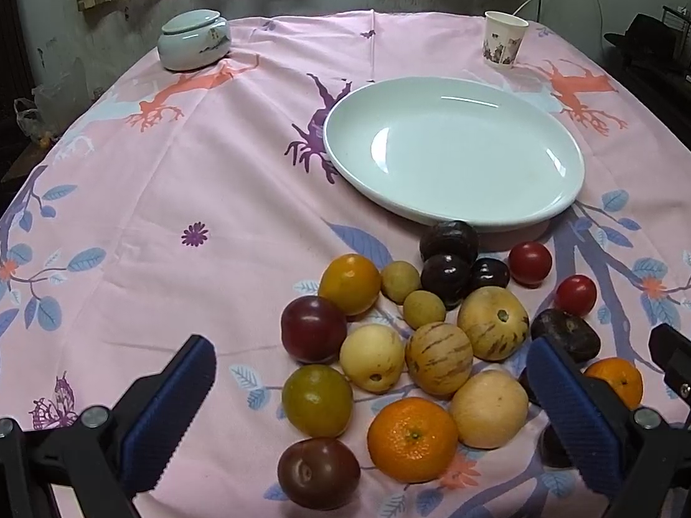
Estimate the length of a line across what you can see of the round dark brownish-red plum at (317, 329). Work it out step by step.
Actual size ≈ 3.8 cm
Endpoints: (281, 329), (347, 329)
Size in the image = 347 - 281 = 66 px
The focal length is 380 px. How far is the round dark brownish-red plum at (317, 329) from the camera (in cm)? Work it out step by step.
Depth = focal length × actual size / size in the image = 380 × 3.8 / 66 = 21.9 cm
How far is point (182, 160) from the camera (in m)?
0.374
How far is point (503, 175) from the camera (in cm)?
35.2
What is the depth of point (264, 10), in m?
1.107
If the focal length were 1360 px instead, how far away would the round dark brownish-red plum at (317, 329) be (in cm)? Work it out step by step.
Depth = focal length × actual size / size in the image = 1360 × 3.8 / 66 = 78.3 cm
